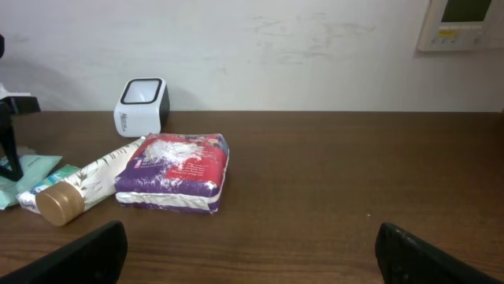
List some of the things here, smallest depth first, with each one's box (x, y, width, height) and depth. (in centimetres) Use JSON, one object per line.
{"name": "purple and red package", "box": [115, 133, 114, 81], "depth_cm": 31.9}
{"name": "white tube with gold cap", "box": [35, 137, 110, 89], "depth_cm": 31.9}
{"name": "green and white packet", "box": [17, 165, 63, 49], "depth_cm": 32.9}
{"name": "white box-shaped device", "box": [114, 78, 55, 59], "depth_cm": 49.7}
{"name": "white wall control panel", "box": [417, 0, 87, 51], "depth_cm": 50.5}

